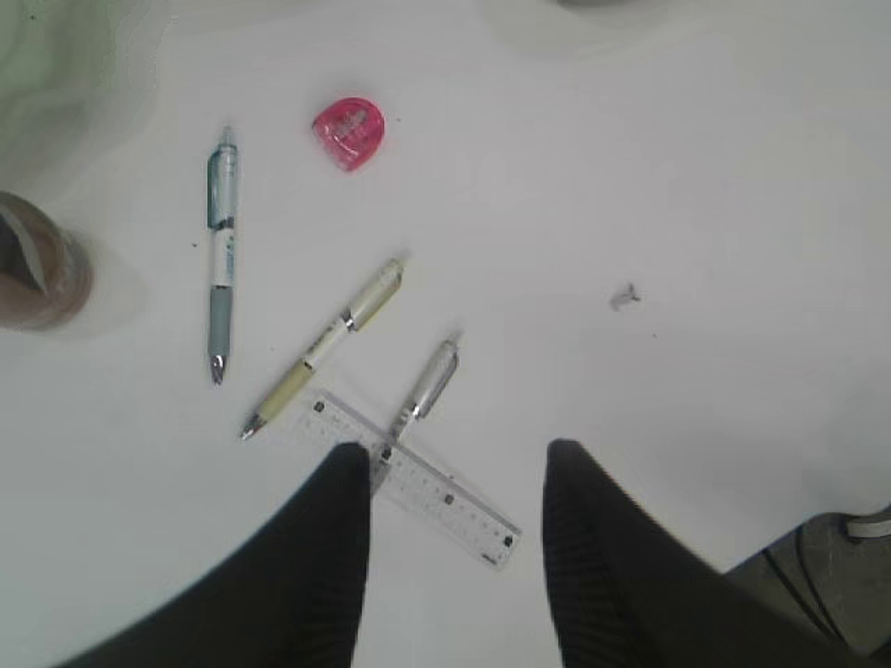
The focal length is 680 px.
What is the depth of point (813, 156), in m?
0.53
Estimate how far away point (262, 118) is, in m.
0.42
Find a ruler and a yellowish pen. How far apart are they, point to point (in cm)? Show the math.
Ruler: pixel (428, 490), depth ~ 41.8 cm
Yellowish pen: pixel (384, 284), depth ~ 41.8 cm
Gap across the image ~ 12.8 cm
Depth gap = 41.8 - 41.8 = 0.0 cm
Total distance = sqrt(gap across the image**2 + depth gap**2) = sqrt(12.8**2 + 0.0**2) = 12.8 cm
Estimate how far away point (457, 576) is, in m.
0.42
